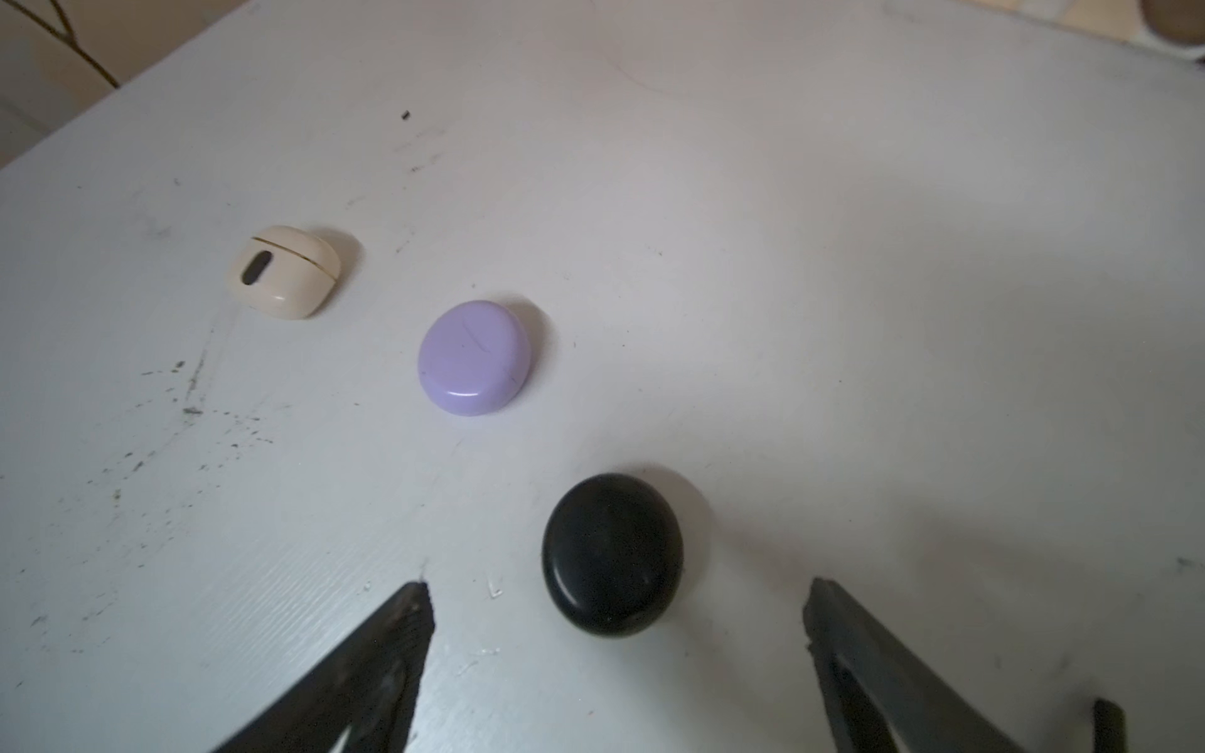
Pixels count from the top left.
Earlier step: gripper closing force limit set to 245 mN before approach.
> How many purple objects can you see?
There is one purple object.
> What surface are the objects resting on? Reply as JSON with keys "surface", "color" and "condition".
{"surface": "flat tabletop", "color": "white", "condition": "scuffed, with dark marks"}
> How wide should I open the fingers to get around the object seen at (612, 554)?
4.8 cm
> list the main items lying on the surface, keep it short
cream rounded case, purple disc, black rounded object
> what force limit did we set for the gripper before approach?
245 mN
